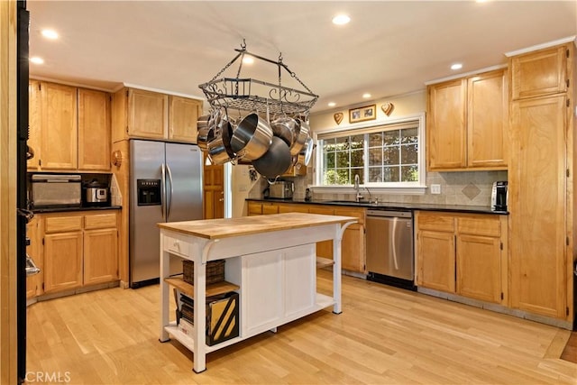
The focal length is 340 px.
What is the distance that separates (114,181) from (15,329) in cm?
334

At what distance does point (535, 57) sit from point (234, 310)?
10.5 ft

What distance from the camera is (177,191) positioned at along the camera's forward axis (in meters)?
4.16

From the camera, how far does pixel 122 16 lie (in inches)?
90.8

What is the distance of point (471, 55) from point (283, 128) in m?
1.87

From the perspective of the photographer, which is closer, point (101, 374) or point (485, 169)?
point (101, 374)

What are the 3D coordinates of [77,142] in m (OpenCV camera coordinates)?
(-2.39, -0.57, 3.87)

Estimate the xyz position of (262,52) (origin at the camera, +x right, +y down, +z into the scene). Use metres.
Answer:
(-0.22, -1.21, 2.96)

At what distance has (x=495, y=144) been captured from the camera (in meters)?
3.32

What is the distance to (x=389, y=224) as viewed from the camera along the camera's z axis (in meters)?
3.87

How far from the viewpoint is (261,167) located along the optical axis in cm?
258

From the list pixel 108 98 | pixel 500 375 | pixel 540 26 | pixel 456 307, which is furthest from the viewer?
pixel 108 98

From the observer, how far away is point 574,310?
110 inches

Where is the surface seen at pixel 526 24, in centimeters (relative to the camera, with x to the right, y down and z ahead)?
(173, -121, 247)

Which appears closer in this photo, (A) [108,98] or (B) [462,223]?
(B) [462,223]

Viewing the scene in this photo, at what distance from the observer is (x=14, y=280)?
3.39 feet

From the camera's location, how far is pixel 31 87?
357 cm

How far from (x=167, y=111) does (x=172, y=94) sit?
23 cm

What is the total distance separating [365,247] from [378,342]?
5.54 feet

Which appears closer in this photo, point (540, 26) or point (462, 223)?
point (540, 26)

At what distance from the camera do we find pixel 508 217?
3.05m

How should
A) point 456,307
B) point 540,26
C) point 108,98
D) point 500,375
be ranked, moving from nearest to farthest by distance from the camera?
1. point 500,375
2. point 540,26
3. point 456,307
4. point 108,98

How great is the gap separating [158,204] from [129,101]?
1.21m
